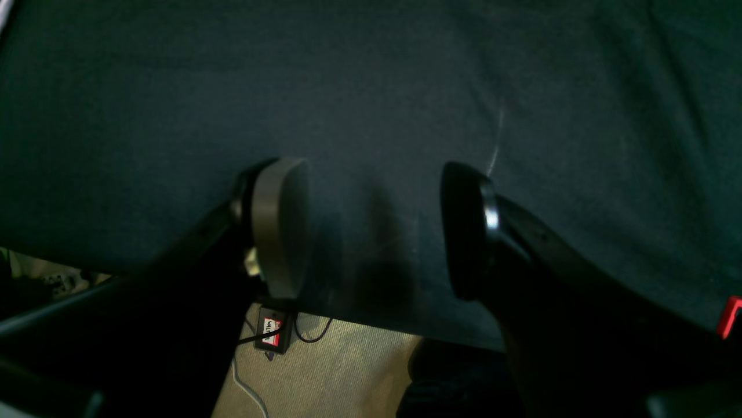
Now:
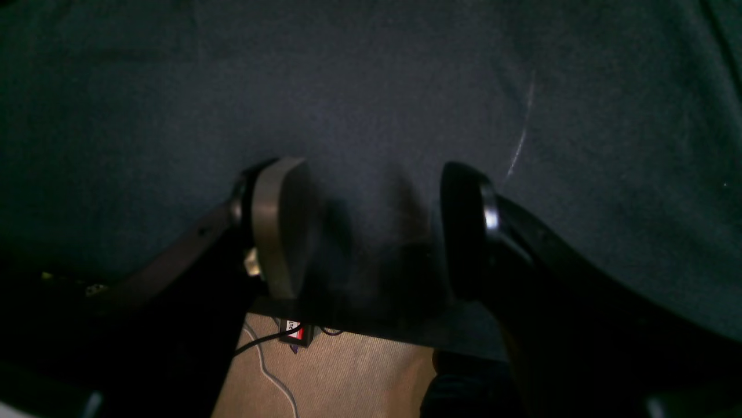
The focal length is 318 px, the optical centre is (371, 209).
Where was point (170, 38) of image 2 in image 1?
[185, 48]
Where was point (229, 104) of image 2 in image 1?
[237, 110]
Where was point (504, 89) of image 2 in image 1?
[480, 110]
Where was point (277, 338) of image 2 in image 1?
[252, 345]
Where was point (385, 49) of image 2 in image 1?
[380, 71]
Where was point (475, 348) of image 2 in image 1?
[450, 336]
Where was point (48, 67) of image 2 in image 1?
[62, 66]
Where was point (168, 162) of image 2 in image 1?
[175, 160]
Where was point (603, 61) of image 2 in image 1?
[560, 92]
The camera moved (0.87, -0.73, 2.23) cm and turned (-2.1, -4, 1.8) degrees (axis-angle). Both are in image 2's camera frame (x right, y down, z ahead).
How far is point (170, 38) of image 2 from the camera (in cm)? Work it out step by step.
In image 1: (185, 48)
Lens distortion: small
Without the rotation = (185, 48) rotated by (2.1, 4, -1.8) degrees = (206, 45)
Parallax in x = 206 - 170 = 36 px
Pixels from centre = 206 - 371 = -165 px
Depth = (focal length * move right - pixels from centre * move ahead) / parallax = (318 * 0.87 - (-165) * 2.23) / 36 = (276.66 - (-367.95)) / 36 = 644.61 / 36 = 17.9 cm
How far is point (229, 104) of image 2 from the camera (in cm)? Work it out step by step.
In image 1: (237, 110)
Lens distortion: small
Without the rotation = (237, 110) rotated by (2.1, 4, -1.8) degrees = (258, 104)
Parallax in x = 258 - 229 = 29 px
Pixels from centre = 258 - 371 = -113 px
Depth = (focal length * move right - pixels from centre * move ahead) / parallax = (318 * 0.87 - (-113) * 2.23) / 29 = (276.66 - (-251.99)) / 29 = 528.65 / 29 = 18.2 cm
